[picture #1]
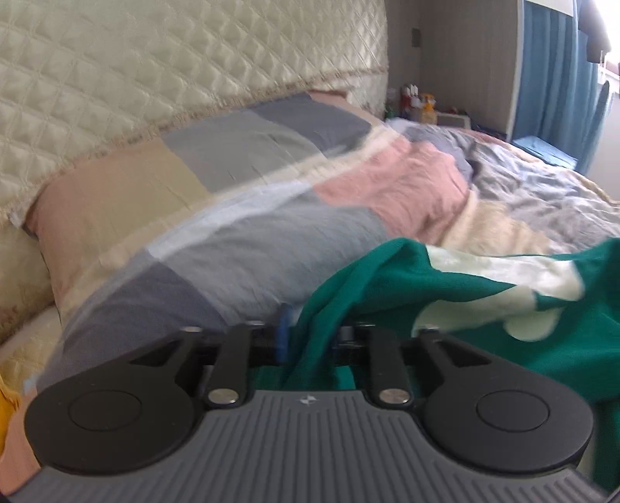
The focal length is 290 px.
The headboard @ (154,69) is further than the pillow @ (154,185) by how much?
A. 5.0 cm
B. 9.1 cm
A
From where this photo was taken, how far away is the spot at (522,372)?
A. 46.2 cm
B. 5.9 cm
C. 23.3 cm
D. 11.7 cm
B
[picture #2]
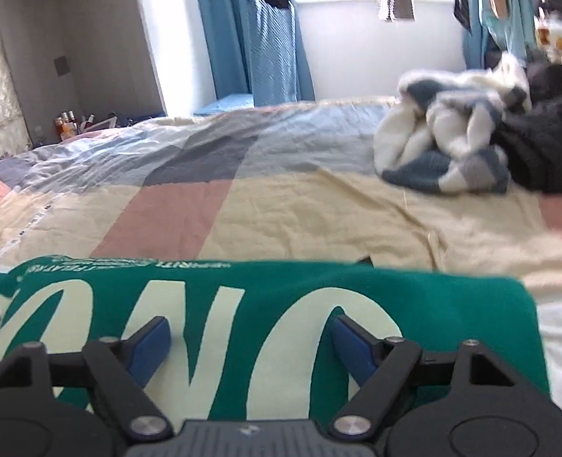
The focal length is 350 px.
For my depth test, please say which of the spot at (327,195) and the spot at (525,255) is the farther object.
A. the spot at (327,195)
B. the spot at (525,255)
A
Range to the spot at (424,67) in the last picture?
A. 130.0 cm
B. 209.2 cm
B
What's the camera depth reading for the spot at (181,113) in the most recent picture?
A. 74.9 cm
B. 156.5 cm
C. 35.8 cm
B
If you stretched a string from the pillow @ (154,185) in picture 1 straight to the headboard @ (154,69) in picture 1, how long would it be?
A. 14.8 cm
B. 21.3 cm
B
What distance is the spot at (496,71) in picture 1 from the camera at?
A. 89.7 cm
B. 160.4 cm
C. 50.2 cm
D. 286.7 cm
A
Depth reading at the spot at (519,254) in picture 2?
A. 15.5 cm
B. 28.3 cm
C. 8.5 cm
B
